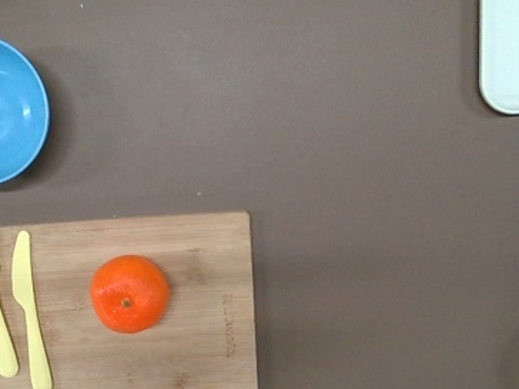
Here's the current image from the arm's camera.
| the orange at column 131, row 291 breadth | 7.1 cm |
